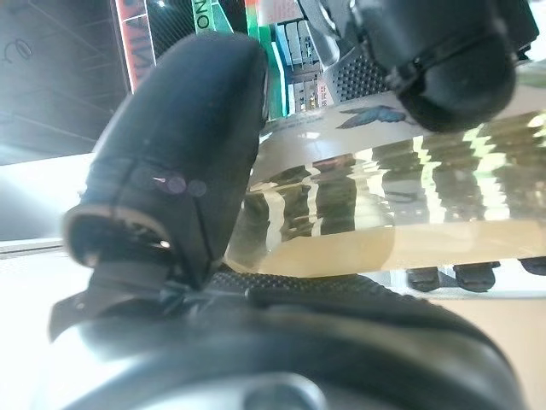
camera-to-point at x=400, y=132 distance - 0.09 metres
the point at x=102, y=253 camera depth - 0.06 metres
